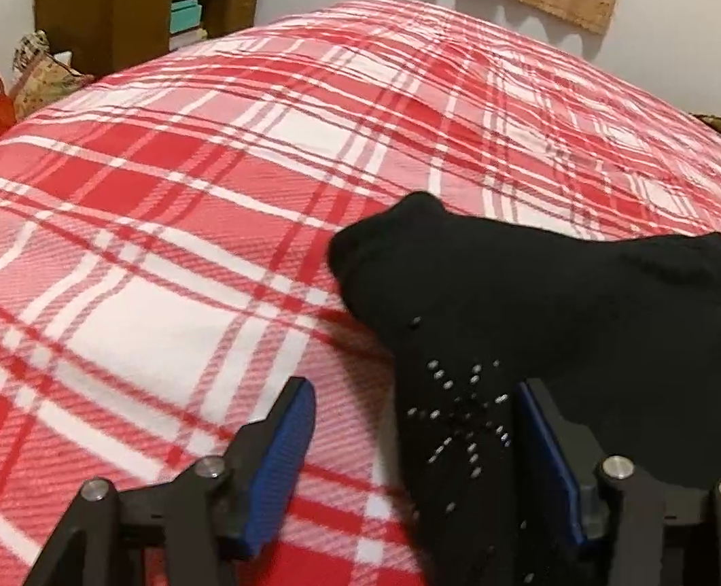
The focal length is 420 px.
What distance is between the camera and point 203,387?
111 millimetres

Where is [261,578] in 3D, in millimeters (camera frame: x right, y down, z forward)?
(-26, 69, 82)

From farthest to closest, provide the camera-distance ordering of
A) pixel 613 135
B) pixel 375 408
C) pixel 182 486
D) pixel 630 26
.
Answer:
pixel 630 26 → pixel 613 135 → pixel 375 408 → pixel 182 486

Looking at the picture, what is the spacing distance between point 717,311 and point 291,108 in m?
0.289

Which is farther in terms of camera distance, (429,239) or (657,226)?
(657,226)

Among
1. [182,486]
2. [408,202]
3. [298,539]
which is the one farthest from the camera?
[408,202]

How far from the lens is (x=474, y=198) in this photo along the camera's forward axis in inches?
8.98

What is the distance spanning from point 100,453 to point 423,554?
0.090 m

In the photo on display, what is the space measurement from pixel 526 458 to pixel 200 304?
0.108 meters

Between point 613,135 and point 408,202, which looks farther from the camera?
point 613,135

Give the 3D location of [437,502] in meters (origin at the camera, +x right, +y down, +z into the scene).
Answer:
(0.018, 0.053, 0.094)

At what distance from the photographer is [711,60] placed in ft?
4.449

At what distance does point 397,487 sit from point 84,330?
10.6 centimetres

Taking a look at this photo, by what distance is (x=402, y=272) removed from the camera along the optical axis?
5.12 inches

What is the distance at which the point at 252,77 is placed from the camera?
0.278 metres

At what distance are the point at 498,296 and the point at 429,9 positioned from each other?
1097 mm

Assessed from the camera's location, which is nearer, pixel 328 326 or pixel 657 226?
pixel 328 326

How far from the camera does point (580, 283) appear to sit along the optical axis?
0.470 ft

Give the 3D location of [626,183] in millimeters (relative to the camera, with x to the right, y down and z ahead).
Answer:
(242, -101, 318)

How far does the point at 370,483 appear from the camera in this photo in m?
0.106

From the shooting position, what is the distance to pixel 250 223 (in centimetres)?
16.5

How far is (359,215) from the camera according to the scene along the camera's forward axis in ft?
0.611

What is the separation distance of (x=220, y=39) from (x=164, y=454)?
419 millimetres
